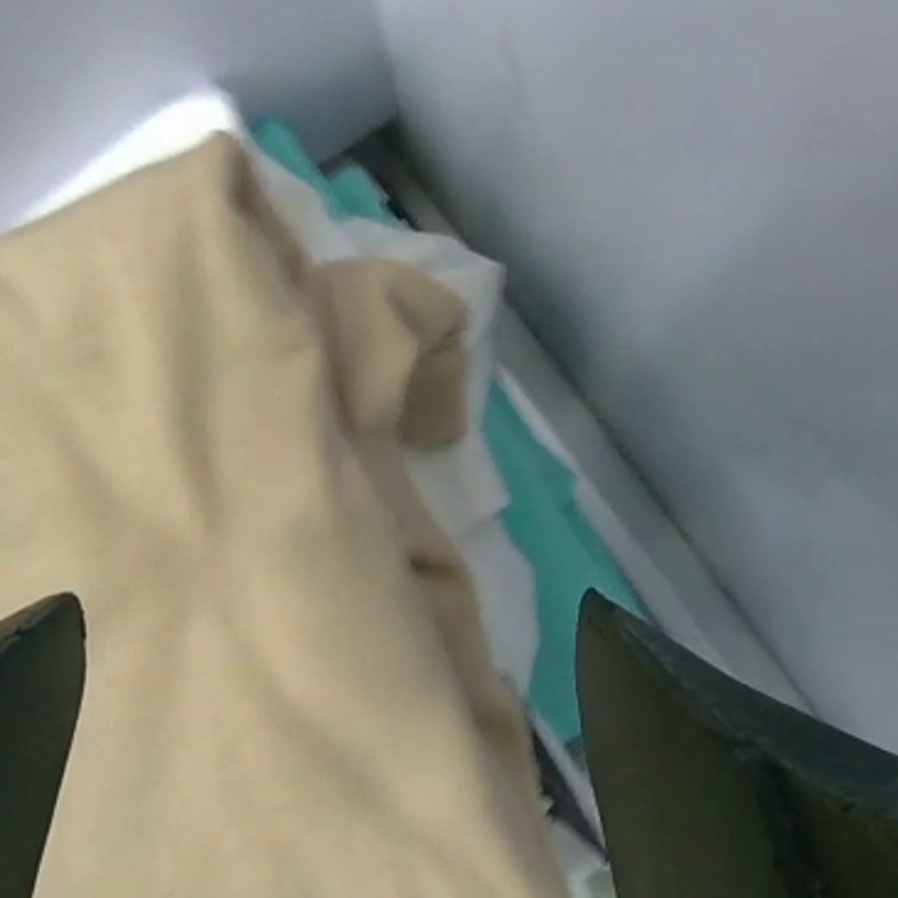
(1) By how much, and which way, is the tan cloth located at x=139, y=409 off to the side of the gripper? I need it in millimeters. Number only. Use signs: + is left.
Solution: 43
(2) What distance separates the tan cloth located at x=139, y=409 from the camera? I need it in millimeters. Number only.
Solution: 211
